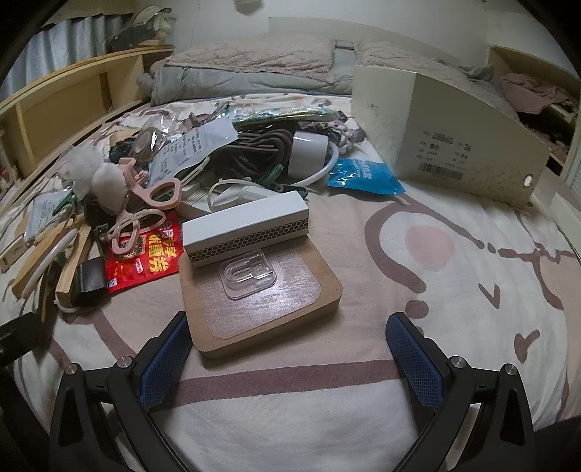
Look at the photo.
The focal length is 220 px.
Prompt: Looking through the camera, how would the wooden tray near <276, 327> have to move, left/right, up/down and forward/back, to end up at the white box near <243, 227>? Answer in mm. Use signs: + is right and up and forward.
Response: (-16, +42, +14)

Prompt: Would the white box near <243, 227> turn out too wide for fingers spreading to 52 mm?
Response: No

